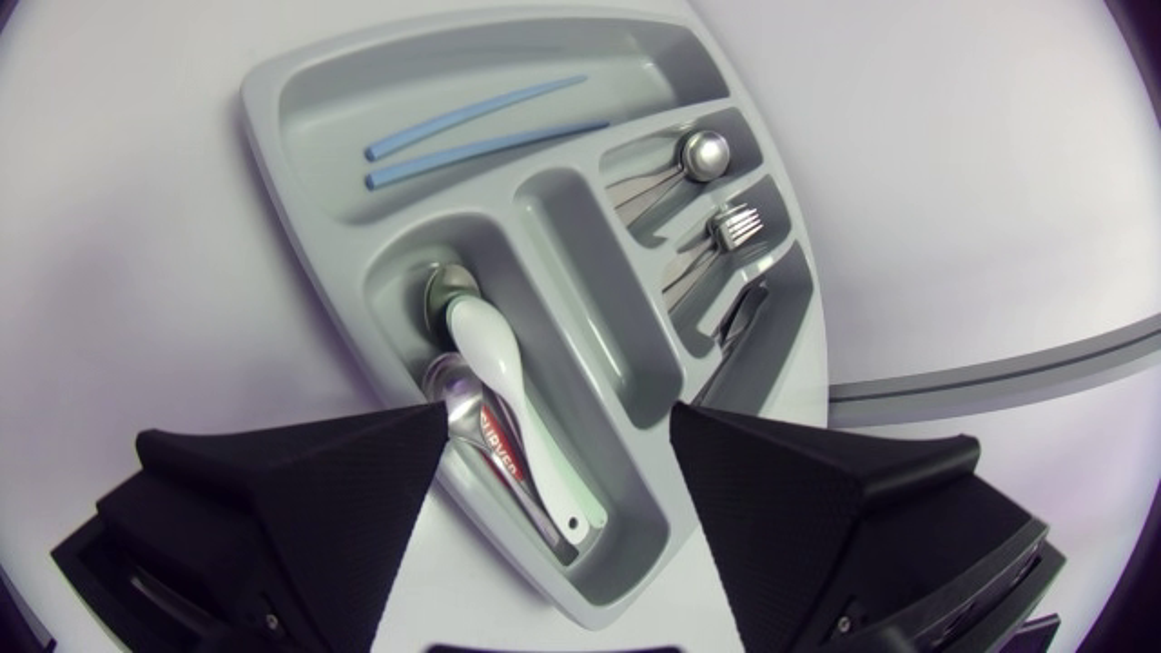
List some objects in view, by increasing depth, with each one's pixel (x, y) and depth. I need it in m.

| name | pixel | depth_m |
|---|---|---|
| silver metal spoon | [476, 418] | 0.161 |
| silver metal spoon | [448, 282] | 0.161 |
| white plastic spoon | [488, 345] | 0.162 |
| blue chopstick | [392, 173] | 0.163 |
| blue chopstick | [403, 138] | 0.168 |
| gray cutlery tray | [606, 365] | 0.211 |
| silver metal spoon | [704, 156] | 0.317 |
| silver metal fork | [733, 227] | 0.332 |

